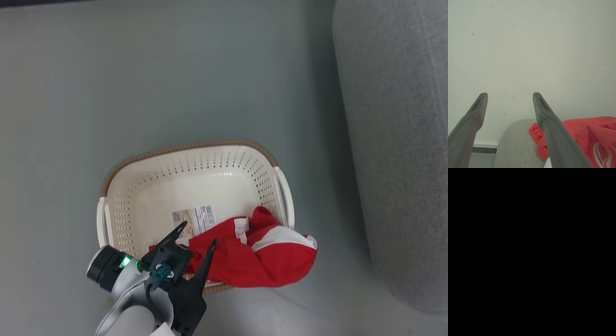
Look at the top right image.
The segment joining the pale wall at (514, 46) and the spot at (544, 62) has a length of 140 mm.
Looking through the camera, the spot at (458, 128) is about 64 mm away.
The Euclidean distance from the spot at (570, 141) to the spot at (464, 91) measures 504 mm.
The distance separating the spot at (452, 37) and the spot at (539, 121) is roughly 481 mm.
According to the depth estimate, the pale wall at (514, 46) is 449 mm from the camera.
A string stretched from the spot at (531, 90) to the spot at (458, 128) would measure 449 mm.
